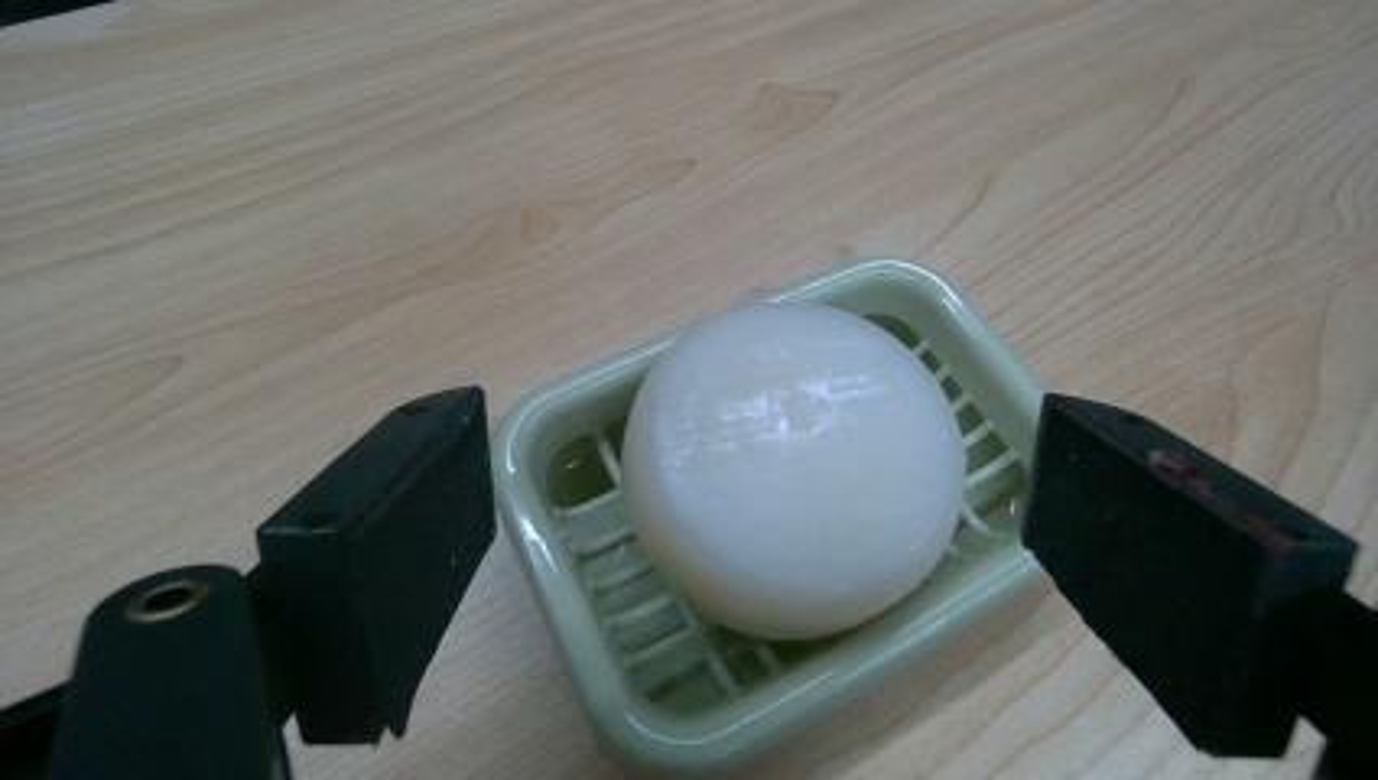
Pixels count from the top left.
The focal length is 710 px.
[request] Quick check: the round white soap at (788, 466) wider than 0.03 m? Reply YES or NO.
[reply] YES
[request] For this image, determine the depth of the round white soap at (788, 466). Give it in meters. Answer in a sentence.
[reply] The round white soap at (788, 466) sits about 0.127 m away.
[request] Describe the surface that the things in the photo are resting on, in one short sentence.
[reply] They are resting on a light surface with a wood-grain pattern.
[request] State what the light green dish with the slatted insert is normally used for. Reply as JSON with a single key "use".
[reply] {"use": "holding a bar of soap and letting water drain off it"}
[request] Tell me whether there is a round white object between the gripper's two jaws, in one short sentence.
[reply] Yes, a round white object is between the gripper's two jaws.
